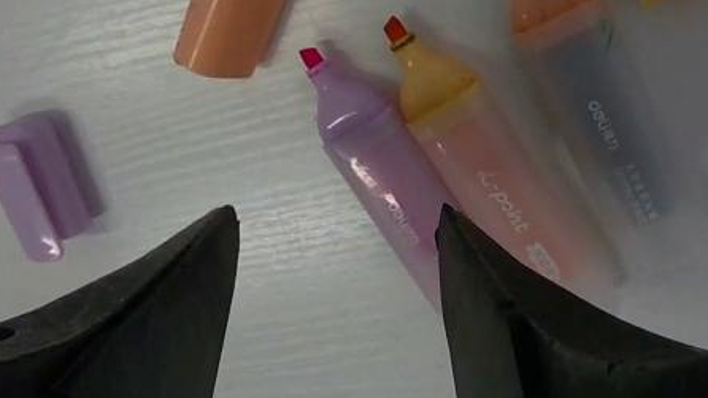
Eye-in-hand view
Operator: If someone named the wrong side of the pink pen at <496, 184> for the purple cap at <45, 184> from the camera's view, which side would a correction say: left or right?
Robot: left
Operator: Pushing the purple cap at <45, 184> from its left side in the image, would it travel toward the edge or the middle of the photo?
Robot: the middle
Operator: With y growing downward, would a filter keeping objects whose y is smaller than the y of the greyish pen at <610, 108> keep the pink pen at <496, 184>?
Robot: no
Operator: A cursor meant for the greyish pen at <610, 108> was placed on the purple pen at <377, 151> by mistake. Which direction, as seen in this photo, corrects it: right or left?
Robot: right
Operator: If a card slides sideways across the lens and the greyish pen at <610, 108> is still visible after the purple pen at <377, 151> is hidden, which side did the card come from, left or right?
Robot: left
